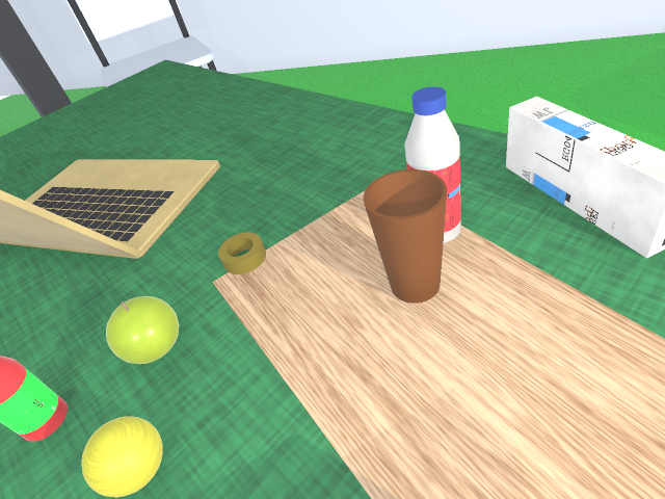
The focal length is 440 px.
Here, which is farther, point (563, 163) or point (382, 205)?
point (563, 163)

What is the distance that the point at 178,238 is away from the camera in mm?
594

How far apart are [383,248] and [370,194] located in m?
0.049

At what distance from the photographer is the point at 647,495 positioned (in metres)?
0.279

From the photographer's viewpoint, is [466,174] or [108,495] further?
[466,174]

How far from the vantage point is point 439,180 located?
37.5 centimetres

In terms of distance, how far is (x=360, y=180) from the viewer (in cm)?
60.7

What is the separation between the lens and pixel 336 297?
0.456 meters

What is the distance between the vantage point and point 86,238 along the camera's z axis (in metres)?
0.519

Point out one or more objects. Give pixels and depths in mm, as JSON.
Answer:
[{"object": "bottle", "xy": [436, 150], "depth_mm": 409}, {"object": "cup", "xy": [409, 236], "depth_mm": 361}, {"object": "ball", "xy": [122, 456], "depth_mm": 320}, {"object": "laptop", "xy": [104, 206], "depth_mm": 674}]

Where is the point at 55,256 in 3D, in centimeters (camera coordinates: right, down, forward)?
(-39.0, 0.9, 62.4)

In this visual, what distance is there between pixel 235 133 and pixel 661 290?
0.666 meters

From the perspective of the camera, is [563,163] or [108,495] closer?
[108,495]

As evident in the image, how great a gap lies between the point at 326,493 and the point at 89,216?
0.542 meters

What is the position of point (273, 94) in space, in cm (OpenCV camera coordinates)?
(-11.9, -31.5, 90.0)

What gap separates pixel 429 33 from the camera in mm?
2429

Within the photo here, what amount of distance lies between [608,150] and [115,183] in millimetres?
686

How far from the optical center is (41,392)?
0.395 m
